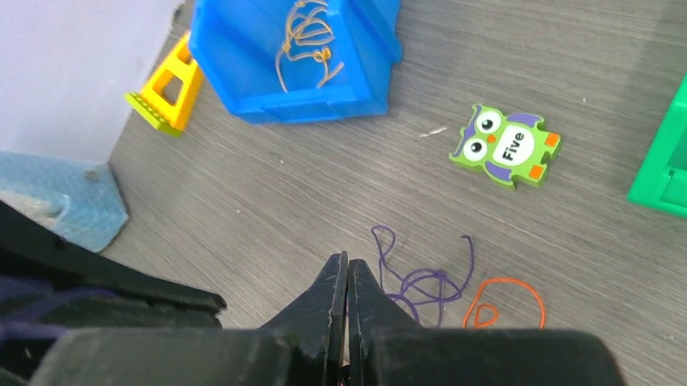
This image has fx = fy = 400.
Operator: Which is the far one, the owl block or the blue bin?
Robot: blue bin
Operator: From this photo, how wide is the owl block in centimetres? Number only.
Robot: 6.3
